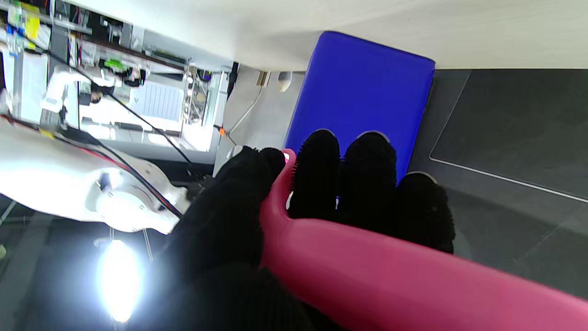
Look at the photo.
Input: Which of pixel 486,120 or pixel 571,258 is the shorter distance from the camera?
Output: Pixel 571,258.
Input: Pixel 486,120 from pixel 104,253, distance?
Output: 404.8 centimetres.
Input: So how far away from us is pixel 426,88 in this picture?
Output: 39.4 centimetres.
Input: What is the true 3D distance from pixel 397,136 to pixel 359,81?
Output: 10.6 centimetres.
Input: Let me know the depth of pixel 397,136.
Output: 40.3 centimetres.
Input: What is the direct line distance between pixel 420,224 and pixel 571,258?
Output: 39.8 centimetres.
